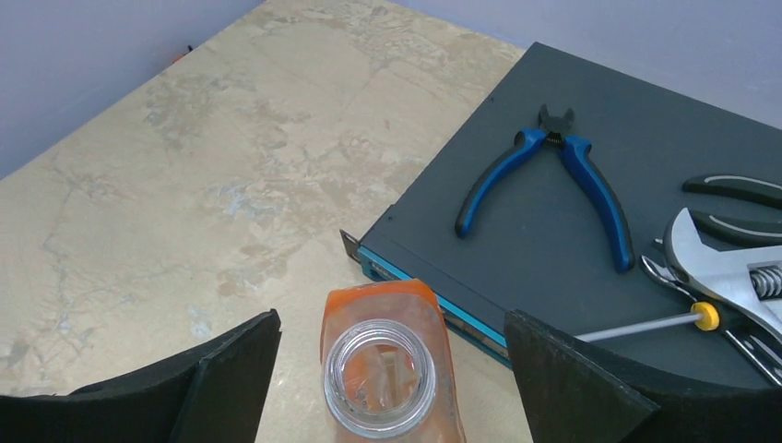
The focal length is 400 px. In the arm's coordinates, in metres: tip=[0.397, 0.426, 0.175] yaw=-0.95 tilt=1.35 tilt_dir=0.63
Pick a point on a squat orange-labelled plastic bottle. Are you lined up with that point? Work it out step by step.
Squat orange-labelled plastic bottle: at (389, 387)
Spot straight below the gripper: (404, 409)
Gap right in the picture ≈ 0.001 m
Gap up in the picture ≈ -0.029 m (measured in the arm's xy plane; from this camera angle, the point appears above the landing spot)
Picture right, in the arm's axes = (cos(yaw), sin(yaw)) = (cos(-0.95), sin(-0.95)) = (0.582, -0.813)
Picture up, in the arm's axes = (-sin(yaw), cos(yaw)) = (0.813, 0.582)
Move = gap right × picture right + gap up × picture up = 0.001 × (0.582, -0.813) + (-0.029) × (0.813, 0.582) = (-0.023, -0.018) m
New position = tip + move = (0.397, 0.426) + (-0.023, -0.018) = (0.374, 0.408) m
Distance to move = √((-0.023)² + (-0.018)²) = 0.029 m
Lined up (within 0.02 m)? 0.029 ≥ 0.02, so no
